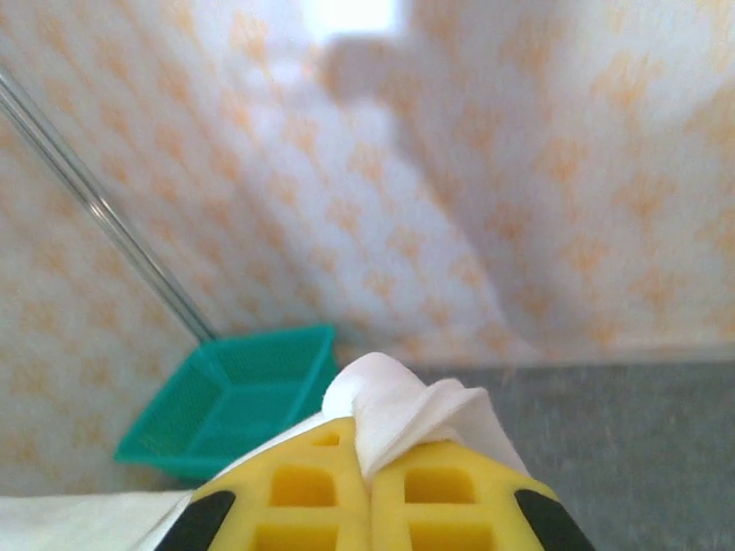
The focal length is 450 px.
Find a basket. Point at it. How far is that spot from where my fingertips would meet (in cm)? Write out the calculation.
Where the fingertips would meet: pixel (374, 440), depth ~ 9.3 cm
Basket: pixel (241, 389), depth ~ 89.2 cm
Forward = object depth - fingertip depth = 89.2 - 9.3 = 79.9 cm
Right of the fingertips ~ -26.0 cm
Down from the fingertips ~ 20.0 cm
Distance = sqrt(forward**2 + right**2 + down**2) = sqrt(79.9**2 + (-26.0)**2 + 20.0**2) = 86.4 cm
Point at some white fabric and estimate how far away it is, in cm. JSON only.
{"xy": [399, 413], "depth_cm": 8.2}
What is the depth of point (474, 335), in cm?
67.7
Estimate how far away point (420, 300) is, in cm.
67.3
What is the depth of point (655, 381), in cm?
53.8
